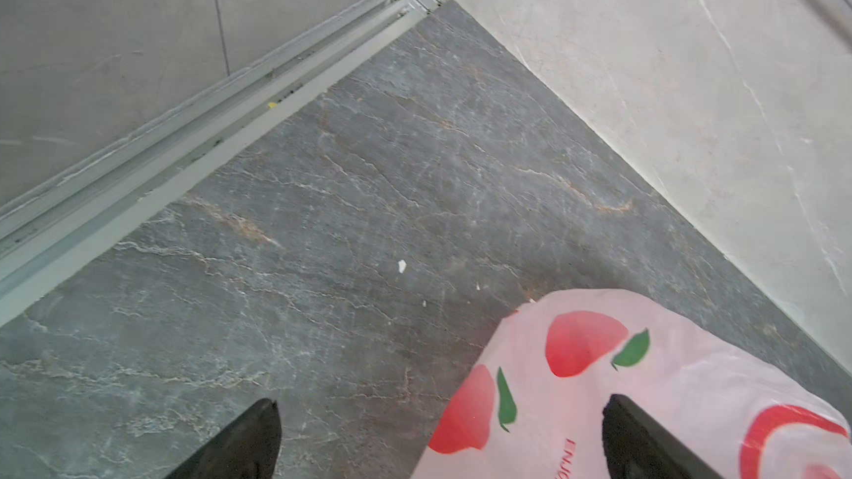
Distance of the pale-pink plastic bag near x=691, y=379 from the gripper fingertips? 16.5 cm
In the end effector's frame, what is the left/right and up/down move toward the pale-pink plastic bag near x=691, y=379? 13.8 cm right, 6.2 cm down
